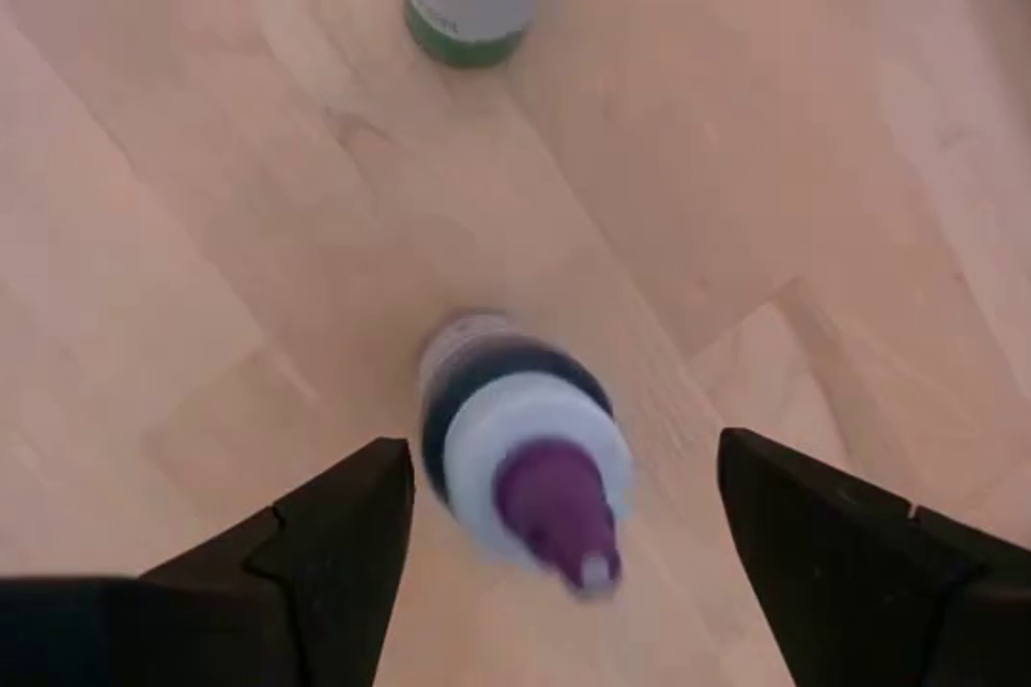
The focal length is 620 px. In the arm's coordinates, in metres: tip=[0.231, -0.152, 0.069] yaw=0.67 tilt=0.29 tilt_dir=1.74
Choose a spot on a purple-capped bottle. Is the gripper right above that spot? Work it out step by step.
Purple-capped bottle: at (526, 449)
Spot straight below the gripper: (569, 453)
Offset right in the picture ≈ -0.010 m
Offset up in the picture ≈ 0.004 m
Picture right, in the arm's axes = (cos(yaw), sin(yaw)) = (cos(0.67), sin(0.67)) = (0.784, 0.621)
Picture up, in the arm's axes = (-sin(yaw), cos(yaw)) = (-0.621, 0.784)
Move = offset right × picture right + offset up × picture up = -0.010 × (0.784, 0.621) + 0.004 × (-0.621, 0.784) = (-0.010, -0.003) m
Target = tip + move = (0.231, -0.152) + (-0.010, -0.003) = (0.221, -0.155) m
Distance to move = √((-0.010)² + (-0.003)²) = 0.010 m
Lined up (within 0.02 m)? 0.010 < 0.02, so yes
